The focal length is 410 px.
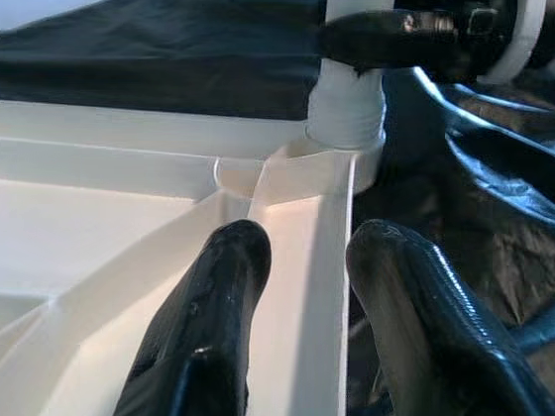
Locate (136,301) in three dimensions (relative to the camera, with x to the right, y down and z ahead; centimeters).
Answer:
(-6.8, 4.5, 19.4)

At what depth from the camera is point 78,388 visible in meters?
0.163

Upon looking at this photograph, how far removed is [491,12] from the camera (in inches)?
8.90

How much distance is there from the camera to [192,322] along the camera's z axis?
0.205 ft

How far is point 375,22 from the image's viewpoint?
23.2 cm

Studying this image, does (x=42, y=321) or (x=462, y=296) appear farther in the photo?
(x=42, y=321)

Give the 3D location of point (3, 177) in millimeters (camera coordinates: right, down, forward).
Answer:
(-197, -22, 288)

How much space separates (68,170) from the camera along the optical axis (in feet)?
0.913

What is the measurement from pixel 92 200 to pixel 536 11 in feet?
0.961

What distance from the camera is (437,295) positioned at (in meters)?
0.066

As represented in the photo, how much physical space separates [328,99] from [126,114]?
5.45 inches

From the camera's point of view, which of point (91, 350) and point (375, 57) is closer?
point (91, 350)

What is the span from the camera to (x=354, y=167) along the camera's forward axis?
257 mm

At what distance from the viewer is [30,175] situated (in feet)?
0.932

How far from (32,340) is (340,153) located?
19.0cm

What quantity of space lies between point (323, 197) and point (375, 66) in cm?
8.7

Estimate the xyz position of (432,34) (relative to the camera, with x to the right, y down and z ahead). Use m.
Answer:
(0.089, -0.100, 0.230)

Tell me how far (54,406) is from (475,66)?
0.919 feet

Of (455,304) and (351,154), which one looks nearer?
(455,304)

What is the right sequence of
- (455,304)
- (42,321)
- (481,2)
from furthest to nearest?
1. (481,2)
2. (42,321)
3. (455,304)

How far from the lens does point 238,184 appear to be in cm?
25.2

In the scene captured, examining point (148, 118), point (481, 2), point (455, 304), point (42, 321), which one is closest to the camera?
point (455, 304)

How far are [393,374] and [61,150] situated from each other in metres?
0.268
